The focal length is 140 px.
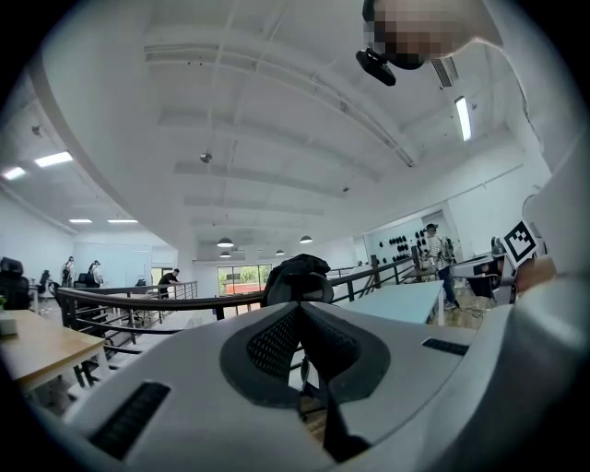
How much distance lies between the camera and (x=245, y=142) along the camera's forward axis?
239.0 cm

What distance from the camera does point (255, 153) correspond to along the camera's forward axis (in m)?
2.742

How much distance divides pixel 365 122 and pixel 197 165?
3.602 m

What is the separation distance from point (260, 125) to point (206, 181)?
211.2cm

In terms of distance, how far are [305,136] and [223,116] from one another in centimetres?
156.6

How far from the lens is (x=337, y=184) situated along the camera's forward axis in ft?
14.122

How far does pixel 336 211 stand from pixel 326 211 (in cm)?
44.8

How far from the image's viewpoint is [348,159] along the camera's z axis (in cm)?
314.4

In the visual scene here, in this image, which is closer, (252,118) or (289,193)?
(252,118)

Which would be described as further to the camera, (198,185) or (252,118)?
(198,185)

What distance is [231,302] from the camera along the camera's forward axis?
0.910m

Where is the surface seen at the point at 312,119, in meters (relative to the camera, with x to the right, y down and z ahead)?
(0.289, -2.070, 2.056)

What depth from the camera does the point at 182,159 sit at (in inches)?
90.65

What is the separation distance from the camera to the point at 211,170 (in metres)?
2.876

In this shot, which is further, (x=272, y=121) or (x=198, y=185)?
(x=198, y=185)

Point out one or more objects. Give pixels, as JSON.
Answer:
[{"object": "garment", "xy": [297, 277]}]

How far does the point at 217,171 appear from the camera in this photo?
9.667 ft

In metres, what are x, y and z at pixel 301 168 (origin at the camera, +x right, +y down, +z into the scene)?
(0.159, -1.749, 3.425)
